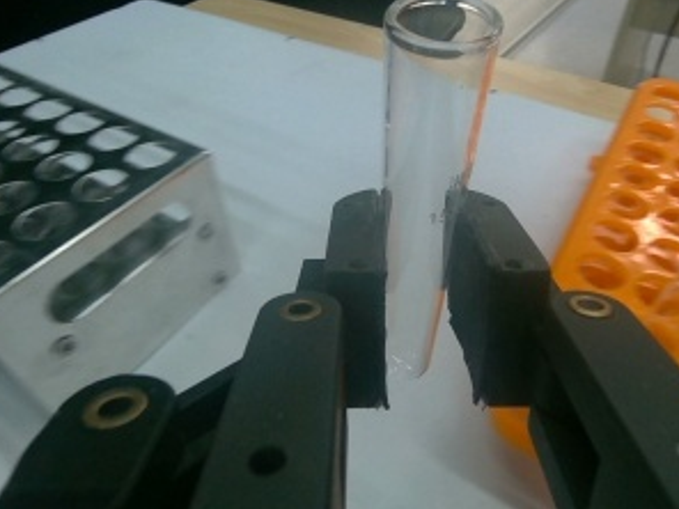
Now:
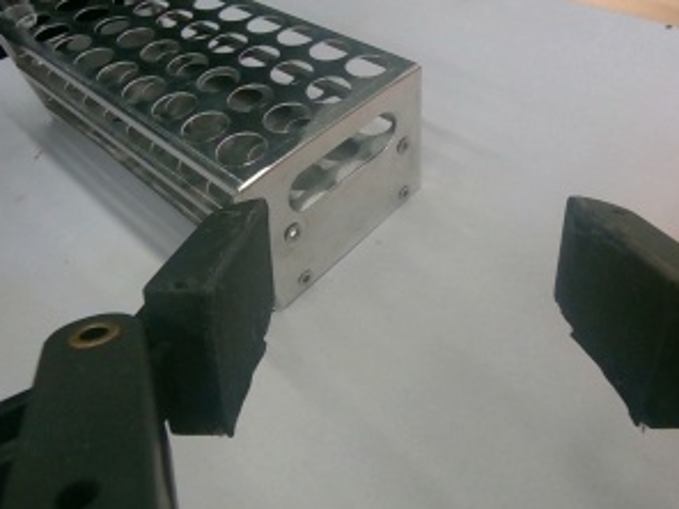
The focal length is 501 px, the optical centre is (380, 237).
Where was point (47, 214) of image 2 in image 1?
out of view
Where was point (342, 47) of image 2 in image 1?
[135, 132]
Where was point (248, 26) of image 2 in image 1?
[30, 111]
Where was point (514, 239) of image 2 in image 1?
hidden
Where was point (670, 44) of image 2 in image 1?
[493, 108]
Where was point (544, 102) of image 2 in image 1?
[374, 169]
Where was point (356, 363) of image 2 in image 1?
hidden
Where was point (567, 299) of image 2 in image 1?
on the gripper
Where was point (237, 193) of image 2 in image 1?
out of view
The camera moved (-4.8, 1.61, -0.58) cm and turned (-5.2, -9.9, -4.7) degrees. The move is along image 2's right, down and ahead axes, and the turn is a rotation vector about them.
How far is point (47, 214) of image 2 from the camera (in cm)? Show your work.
Match in image 1: out of view, so can't triangulate
Estimated depth ≈ 27.8 cm
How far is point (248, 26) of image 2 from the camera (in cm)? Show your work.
Match in image 1: (30, 111)
Lens distortion: small
Without the rotation = (30, 111) rotated by (5.2, 9.9, 4.7) degrees = (150, 53)
Parallax in x = 150 − 248 = -98 px
Pixels from centre = 150 − 380 = -230 px
Depth = (focal length × move right − pixels from centre × move ahead) / parallax = (501 × (-4.8) − (-230) × (-0.58)) / (-98) = (-2404.8 − 133.4) / (-98) = -2538.2 / (-98) = 25.9 cm
